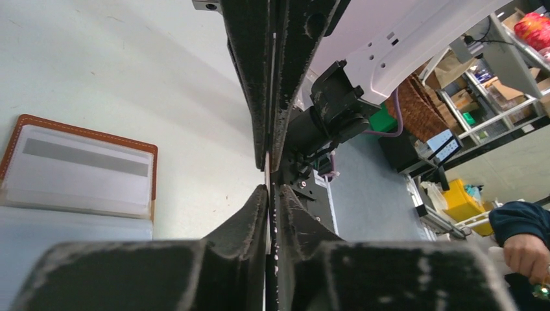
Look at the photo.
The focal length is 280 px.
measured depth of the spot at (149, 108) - 0.30 metres
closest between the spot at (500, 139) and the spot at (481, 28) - the spot at (481, 28)
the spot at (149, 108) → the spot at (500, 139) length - 4.43 metres
